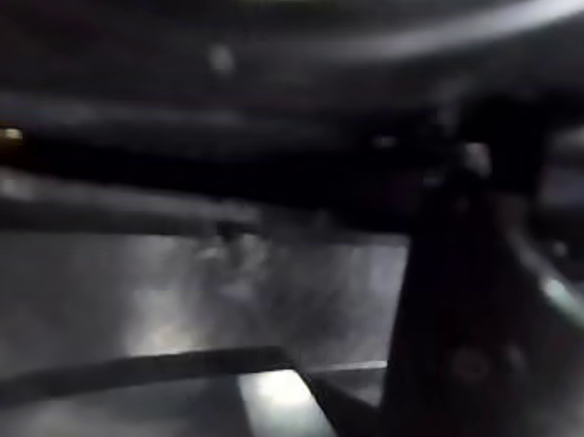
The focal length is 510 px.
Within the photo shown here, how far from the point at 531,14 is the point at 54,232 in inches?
2.15

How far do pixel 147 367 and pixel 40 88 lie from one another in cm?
4.0

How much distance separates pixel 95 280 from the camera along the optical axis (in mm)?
66

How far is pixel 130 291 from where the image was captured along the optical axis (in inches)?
2.64

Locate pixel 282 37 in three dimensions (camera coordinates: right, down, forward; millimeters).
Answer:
(-1, -14, 42)

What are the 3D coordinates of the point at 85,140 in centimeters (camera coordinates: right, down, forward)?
(-2.1, -0.8, 5.3)

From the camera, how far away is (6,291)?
65 millimetres

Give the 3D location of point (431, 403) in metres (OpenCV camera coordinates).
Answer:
(0.016, 0.021, 0.057)

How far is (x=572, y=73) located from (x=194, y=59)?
0.104 ft

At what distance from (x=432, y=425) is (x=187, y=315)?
3.5 cm

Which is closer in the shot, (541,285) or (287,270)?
(541,285)

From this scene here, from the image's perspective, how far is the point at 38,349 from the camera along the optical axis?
2.64 inches

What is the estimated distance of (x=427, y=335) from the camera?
0.059 meters

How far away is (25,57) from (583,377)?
0.053 metres

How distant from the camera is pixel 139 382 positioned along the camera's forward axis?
71mm

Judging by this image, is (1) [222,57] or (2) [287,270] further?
(2) [287,270]

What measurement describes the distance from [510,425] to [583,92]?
0.031m

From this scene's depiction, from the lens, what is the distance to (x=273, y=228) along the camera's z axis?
6.5cm

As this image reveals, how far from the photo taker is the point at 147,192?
62 millimetres

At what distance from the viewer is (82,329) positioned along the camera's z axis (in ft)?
0.221
